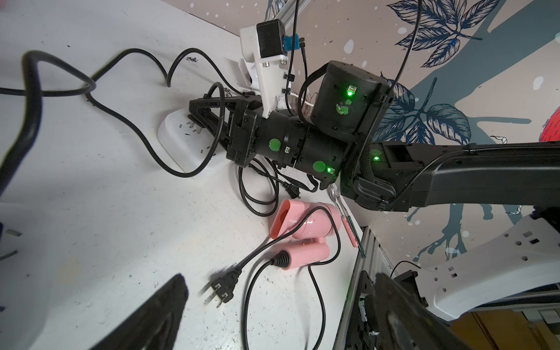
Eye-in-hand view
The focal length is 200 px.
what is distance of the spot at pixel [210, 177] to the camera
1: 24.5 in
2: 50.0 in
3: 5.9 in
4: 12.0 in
4: 12.0 in
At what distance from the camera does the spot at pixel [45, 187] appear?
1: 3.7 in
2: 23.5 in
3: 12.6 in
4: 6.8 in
4: 6.8 in
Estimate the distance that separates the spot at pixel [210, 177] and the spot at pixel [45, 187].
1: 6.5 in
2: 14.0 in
1: 6.5 in
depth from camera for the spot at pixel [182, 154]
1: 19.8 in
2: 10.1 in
2: 10.1 in
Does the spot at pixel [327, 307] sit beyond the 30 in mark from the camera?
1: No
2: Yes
1: No
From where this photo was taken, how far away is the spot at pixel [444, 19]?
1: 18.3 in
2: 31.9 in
1: 18.3 in
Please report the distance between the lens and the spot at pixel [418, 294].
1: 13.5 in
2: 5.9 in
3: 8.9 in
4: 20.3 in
1: 13.5 in
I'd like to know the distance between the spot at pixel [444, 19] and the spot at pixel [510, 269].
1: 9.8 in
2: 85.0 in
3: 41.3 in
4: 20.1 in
4: 20.1 in
